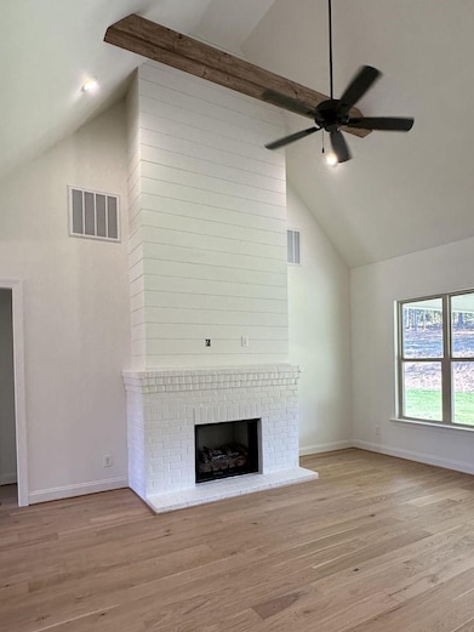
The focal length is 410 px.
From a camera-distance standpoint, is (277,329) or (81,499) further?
(277,329)

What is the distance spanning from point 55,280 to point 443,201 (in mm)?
4457

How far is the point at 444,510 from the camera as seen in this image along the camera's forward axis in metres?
3.55

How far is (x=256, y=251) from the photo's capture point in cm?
518

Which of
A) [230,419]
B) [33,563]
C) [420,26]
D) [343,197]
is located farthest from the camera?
[343,197]

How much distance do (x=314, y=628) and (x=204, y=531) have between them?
1513mm

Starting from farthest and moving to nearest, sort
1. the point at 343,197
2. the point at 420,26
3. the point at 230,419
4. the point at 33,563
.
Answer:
the point at 343,197, the point at 230,419, the point at 420,26, the point at 33,563

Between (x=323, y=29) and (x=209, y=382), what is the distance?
3.73 metres

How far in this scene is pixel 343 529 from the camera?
3.23 meters

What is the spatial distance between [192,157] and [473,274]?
356 cm

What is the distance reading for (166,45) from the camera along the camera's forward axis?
4.13 m

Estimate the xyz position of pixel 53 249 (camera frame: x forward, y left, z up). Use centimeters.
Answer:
(469, 191, 66)

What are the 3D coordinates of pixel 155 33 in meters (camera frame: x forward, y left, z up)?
(4.03, 0.68, 2.42)

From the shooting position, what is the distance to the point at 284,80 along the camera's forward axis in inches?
186

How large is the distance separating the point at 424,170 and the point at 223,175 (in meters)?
2.30

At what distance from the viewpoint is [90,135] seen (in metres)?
5.00

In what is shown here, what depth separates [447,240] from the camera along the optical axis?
17.0 ft

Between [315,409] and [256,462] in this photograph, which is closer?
[256,462]

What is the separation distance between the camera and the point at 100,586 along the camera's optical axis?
2583mm

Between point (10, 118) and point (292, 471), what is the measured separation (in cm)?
433

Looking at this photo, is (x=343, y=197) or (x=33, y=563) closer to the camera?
(x=33, y=563)

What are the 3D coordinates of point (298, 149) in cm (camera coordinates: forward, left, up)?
(578, -86, 216)

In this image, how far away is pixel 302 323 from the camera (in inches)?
242
